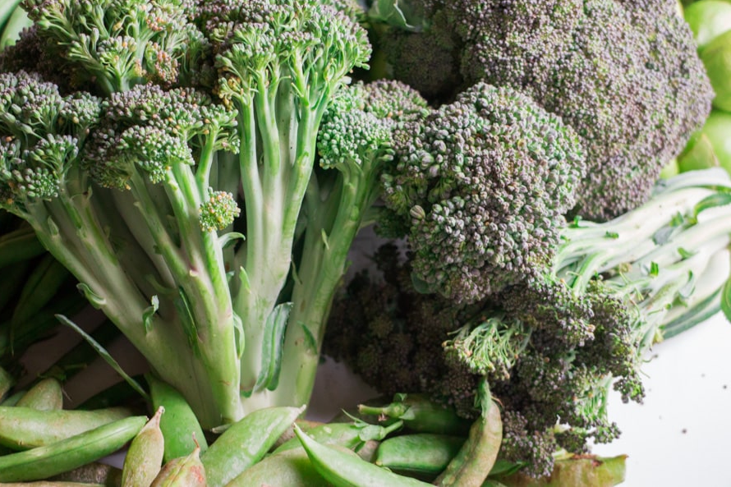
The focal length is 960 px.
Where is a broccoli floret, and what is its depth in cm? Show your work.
Pixel: (482, 190)
Edges: (441, 292), (523, 94)
Size in the image = sqrt((523 - 441)^2 + (292 - 94)^2) = 214 px
True size: about 8.1 cm
Distance from the camera = focal length * true size / size in the image = 960 * 8.1 / 214 = 36.3 cm
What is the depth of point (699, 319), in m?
0.450
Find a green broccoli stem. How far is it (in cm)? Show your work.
Pixel: (322, 273)
Edges: (286, 404), (351, 167)
Size in the image = sqrt((351 - 286)^2 + (404 - 167)^2) = 246 px
True size: about 10.0 cm
Distance from the camera = focal length * true size / size in the image = 960 * 10.0 / 246 = 39.0 cm
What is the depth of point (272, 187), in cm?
36.2
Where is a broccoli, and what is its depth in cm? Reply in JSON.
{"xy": [190, 163], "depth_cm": 33.8}
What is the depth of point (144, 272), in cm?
37.9
